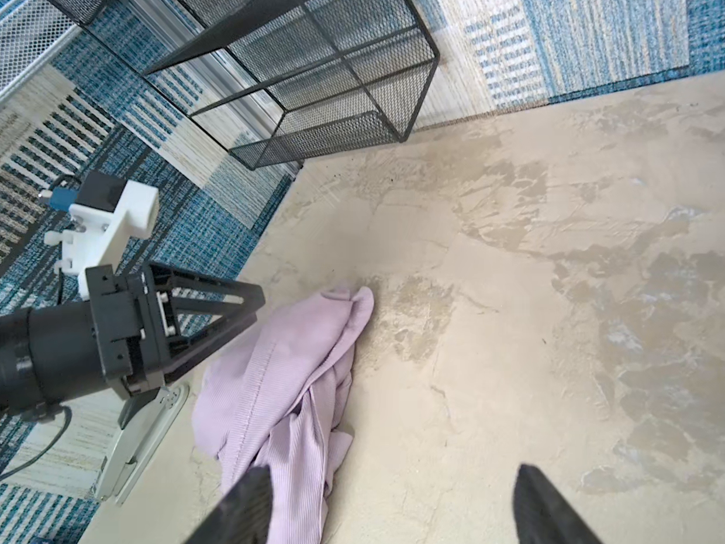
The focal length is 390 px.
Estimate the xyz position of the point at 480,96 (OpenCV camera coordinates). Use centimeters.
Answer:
(15.1, -20.7, 48.4)

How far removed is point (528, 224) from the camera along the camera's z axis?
35.6 cm

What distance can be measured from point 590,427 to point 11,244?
2.255 feet

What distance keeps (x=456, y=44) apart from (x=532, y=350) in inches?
13.38

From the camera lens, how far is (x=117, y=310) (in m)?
0.244

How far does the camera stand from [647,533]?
0.204 metres

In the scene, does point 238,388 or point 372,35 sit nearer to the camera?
point 238,388

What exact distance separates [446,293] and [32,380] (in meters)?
0.303

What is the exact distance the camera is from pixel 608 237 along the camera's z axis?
301 millimetres

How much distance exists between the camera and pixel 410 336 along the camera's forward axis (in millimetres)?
378

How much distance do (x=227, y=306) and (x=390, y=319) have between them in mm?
168

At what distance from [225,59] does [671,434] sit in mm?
705

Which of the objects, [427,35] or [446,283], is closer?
[446,283]

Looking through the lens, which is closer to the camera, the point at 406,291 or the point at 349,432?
the point at 349,432

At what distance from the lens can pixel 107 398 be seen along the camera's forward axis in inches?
25.10

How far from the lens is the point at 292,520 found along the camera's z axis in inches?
13.32

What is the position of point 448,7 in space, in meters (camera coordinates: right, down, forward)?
(0.094, -0.268, 0.418)

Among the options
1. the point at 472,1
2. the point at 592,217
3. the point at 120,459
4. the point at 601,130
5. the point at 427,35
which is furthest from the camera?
the point at 120,459

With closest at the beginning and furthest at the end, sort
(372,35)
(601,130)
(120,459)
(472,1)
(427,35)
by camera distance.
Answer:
(601,130) < (472,1) < (427,35) < (372,35) < (120,459)

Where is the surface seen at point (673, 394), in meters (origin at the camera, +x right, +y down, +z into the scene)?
(0.190, 0.070, 0.226)

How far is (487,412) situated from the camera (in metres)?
0.293

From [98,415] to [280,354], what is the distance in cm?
42.5

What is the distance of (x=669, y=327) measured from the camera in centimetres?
24.4
